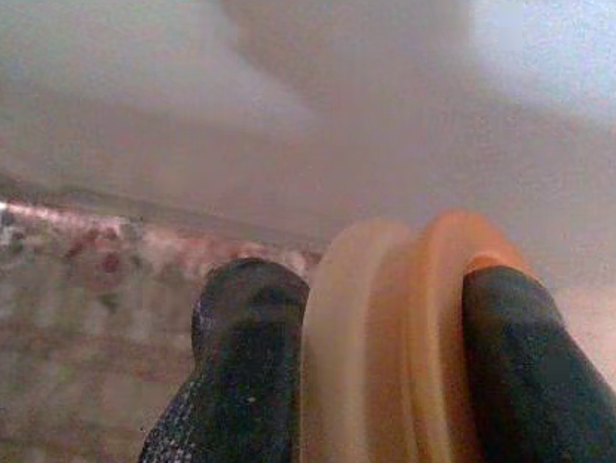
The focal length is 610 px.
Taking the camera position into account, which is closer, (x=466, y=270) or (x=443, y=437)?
(x=443, y=437)

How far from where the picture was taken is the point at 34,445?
2.114 ft

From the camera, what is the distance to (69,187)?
661mm

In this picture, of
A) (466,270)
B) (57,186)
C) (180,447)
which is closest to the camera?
(180,447)

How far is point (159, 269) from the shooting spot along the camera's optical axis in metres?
0.66

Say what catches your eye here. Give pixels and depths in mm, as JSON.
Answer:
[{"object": "orange lid", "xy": [416, 413], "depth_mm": 64}]

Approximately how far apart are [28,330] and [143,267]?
0.14 meters

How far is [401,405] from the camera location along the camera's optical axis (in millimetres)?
67

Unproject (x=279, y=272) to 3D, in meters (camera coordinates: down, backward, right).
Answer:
(0.006, -0.084, -0.004)

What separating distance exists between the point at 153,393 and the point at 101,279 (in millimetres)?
137

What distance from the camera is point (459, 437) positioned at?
0.205 ft

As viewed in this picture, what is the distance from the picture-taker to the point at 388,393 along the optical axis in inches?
2.70

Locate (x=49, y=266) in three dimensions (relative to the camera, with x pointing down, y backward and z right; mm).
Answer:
(39, -666, -281)

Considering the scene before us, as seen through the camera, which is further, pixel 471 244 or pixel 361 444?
pixel 471 244

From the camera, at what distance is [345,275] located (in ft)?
0.27

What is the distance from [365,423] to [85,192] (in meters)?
0.66

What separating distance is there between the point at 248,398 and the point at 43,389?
67.1cm

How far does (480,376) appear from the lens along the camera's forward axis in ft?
0.21
